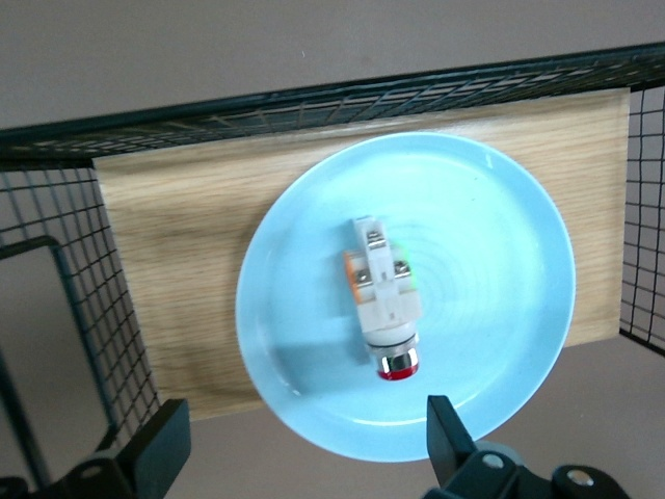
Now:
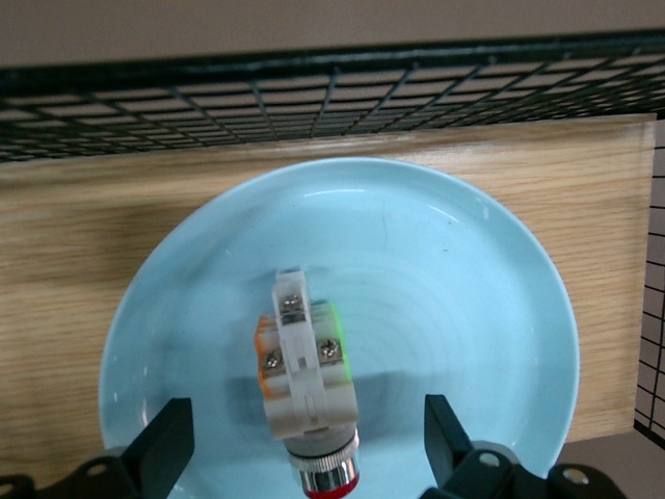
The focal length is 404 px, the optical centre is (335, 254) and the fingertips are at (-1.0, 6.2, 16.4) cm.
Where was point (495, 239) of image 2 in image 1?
[511, 189]
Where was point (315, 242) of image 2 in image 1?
[378, 197]
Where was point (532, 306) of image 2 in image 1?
[539, 238]
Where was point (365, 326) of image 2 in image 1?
[415, 259]
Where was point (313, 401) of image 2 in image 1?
[391, 303]
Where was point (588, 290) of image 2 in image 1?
[581, 227]
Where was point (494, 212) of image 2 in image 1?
[510, 169]
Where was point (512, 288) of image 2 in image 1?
[524, 227]
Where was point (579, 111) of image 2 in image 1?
[571, 89]
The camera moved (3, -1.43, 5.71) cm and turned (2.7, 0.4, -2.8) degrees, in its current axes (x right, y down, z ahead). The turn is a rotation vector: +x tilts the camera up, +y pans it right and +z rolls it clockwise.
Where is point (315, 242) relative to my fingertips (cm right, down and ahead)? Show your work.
Same point in image 1: (378, 197)
Lens distortion: small
With the camera's turn undone = (378, 197) rotated by (-2.7, -0.4, 2.8) degrees = (377, 218)
Parallax in x = 377 − 315 = 62 px
Pixels from centre = 377 − 335 = 42 px
Depth = (focal length × move right − pixels from centre × move ahead) ÷ parallax = (404 × 3 − 42 × 5.71) ÷ 62 = (1212 − 239.82) ÷ 62 = 972.18 ÷ 62 = 15.7 cm
Right of the camera = (x − centre x) × depth ÷ focal length = (315 − 335) × 15.7 ÷ 404 = -0.8 cm
Down from the camera = (y − centre y) × depth ÷ focal length = (242 − 254) × 15.7 ÷ 404 = -0.5 cm
Offset = (right, down, depth) − fingertips = (-0.8, -0.5, 15.7) − (-1.0, 6.2, 16.4) = (0.2, -6.7, -0.7) cm
If I closed now, would that point be between the fingertips? no
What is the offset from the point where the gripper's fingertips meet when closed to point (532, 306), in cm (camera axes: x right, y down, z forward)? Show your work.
Same point in image 1: (539, 238)
Lens distortion: small
With the camera's turn undone = (539, 238) rotated by (-2.7, -0.4, 2.8) degrees = (536, 267)
Parallax in y = 267 − 306 = -39 px
Pixels from centre = 267 − 254 = 13 px
Depth = (focal length × move down − pixels from centre × move ahead) ÷ parallax = (404 × (-1.43) − 13 × 5.71) ÷ (-39) = (-577.72 − 74.23) ÷ (-39) = -651.95 ÷ (-39) = 16.7 cm
Right of the camera = (x − centre x) × depth ÷ focal length = (532 − 335) × 16.7 ÷ 404 = 8.1 cm
Down from the camera = (y − centre y) × depth ÷ focal length = (306 − 254) × 16.7 ÷ 404 = 2.1 cm
Offset = (right, down, depth) − fingertips = (8.1, 2.1, 16.7) − (-1.0, 6.2, 16.4) = (9.1, -4.1, 0.3) cm
If I closed now, would that point be between the fingertips? no
